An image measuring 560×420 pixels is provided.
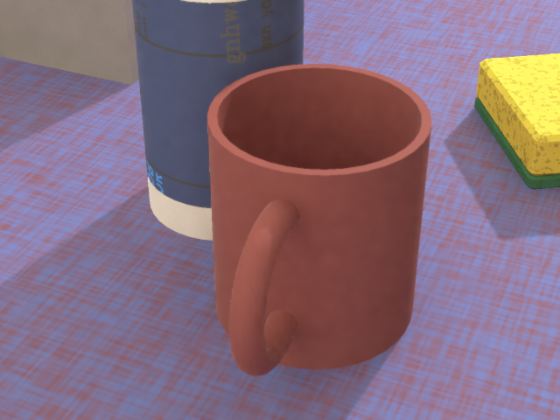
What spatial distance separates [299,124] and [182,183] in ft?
0.17

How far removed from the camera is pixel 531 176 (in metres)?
0.41

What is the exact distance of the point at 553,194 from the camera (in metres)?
0.41

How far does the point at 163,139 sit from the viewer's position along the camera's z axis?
0.37 metres

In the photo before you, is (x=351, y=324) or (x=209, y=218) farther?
(x=209, y=218)

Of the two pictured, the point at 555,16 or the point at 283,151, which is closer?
the point at 283,151

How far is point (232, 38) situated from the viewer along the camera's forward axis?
336 millimetres

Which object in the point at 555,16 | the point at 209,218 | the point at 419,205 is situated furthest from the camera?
the point at 555,16

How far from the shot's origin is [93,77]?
0.49 metres

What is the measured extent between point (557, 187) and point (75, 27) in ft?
0.78

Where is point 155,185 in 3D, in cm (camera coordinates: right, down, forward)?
(-4.8, -0.9, 38.6)

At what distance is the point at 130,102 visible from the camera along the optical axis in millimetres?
473

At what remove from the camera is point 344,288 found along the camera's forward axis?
0.31 metres

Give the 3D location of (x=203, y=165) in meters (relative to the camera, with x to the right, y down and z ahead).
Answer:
(-0.028, -0.016, 0.365)

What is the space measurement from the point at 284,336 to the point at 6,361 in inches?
3.71

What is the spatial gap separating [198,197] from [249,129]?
0.146ft

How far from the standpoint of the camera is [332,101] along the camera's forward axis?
34.4 cm

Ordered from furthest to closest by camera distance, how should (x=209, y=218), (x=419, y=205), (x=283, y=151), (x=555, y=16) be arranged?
(x=555, y=16)
(x=209, y=218)
(x=283, y=151)
(x=419, y=205)

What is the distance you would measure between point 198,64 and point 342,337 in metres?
0.10

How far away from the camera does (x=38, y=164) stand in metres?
0.43

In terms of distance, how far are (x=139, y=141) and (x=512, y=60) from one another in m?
0.17

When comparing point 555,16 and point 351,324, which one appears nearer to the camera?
point 351,324

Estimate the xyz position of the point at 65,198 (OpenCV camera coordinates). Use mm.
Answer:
(-87, -5, 407)
